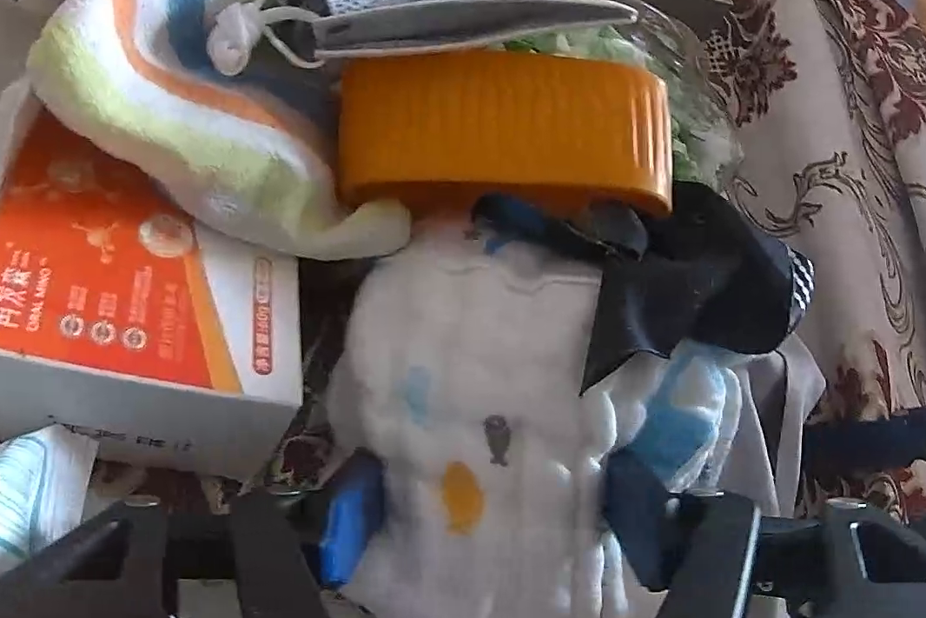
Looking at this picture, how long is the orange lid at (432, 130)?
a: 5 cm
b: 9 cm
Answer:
b: 9 cm
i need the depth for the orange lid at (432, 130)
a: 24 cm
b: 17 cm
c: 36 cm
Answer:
b: 17 cm
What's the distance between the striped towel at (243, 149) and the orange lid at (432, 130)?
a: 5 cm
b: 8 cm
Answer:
a: 5 cm
